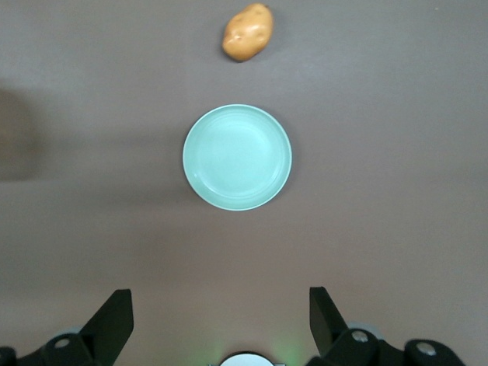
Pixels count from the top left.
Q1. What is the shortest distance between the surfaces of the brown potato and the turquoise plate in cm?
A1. 7.2 centimetres.

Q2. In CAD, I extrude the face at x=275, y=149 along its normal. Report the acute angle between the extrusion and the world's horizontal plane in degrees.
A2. 77 deg.

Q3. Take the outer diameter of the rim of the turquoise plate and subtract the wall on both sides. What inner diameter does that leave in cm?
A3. 18.4 centimetres.

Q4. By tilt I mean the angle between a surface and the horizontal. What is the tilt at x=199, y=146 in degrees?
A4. 12 deg.

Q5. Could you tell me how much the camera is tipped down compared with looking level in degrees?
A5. 74 deg.

